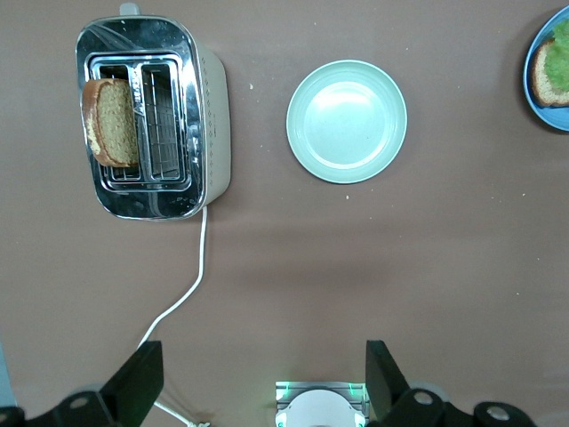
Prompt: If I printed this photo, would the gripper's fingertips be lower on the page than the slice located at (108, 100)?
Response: yes

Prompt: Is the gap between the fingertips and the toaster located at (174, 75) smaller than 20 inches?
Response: yes

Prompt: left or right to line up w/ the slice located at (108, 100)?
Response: left

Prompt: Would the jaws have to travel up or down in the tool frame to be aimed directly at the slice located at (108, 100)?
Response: up

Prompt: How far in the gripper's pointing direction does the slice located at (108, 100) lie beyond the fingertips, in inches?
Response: 9.9 inches

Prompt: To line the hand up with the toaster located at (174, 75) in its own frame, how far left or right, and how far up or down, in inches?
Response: left 5.0 inches and up 8.3 inches

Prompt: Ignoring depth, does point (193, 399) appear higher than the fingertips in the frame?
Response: no

